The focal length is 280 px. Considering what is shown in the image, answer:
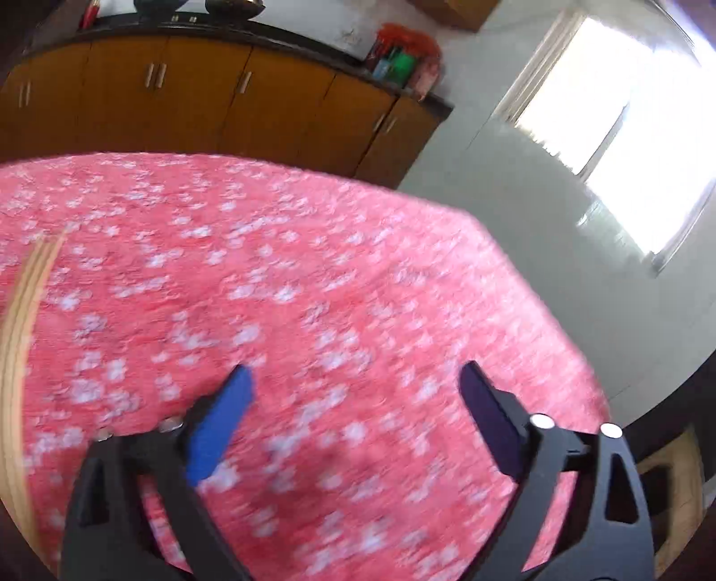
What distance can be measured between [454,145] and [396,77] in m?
0.609

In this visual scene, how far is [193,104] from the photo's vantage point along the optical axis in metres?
0.826

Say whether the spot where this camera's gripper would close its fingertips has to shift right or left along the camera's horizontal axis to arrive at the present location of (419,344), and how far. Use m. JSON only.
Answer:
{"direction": "right", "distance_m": 0.045}

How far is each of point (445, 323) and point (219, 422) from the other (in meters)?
0.198

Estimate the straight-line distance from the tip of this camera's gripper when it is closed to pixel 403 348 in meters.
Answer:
0.066

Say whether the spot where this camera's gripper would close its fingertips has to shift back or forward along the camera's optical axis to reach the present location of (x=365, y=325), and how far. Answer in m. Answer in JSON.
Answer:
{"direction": "forward", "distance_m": 0.057}

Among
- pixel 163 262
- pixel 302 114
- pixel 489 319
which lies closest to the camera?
pixel 163 262

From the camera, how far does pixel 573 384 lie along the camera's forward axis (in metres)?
0.286

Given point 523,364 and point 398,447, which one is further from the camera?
point 523,364

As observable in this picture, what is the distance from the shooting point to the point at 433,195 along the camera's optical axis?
1.571 m

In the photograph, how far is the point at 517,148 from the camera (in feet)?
3.638

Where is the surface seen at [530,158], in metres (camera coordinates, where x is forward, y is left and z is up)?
(1.065, -0.862, 0.659)

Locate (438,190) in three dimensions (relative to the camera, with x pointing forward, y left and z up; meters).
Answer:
(1.539, -0.485, 0.600)

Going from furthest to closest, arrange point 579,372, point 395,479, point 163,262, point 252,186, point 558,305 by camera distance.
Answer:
point 558,305 > point 579,372 > point 252,186 > point 163,262 > point 395,479

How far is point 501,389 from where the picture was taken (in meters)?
0.206

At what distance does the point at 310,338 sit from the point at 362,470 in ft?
0.263

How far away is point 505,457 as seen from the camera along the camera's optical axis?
67 millimetres

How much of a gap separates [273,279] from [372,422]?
0.107 m

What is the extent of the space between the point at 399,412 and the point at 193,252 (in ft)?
0.531

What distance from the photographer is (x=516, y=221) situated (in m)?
1.174

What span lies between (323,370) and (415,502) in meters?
0.091

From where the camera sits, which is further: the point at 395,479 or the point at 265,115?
the point at 265,115

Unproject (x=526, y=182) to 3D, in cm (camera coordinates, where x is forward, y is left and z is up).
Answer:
(110.8, -83.3, 53.7)

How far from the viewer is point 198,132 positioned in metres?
0.949

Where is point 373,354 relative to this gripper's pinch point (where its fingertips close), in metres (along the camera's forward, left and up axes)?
(0.042, -0.009, -0.004)

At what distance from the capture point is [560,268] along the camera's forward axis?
40.02 inches

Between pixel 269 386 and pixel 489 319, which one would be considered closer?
pixel 269 386
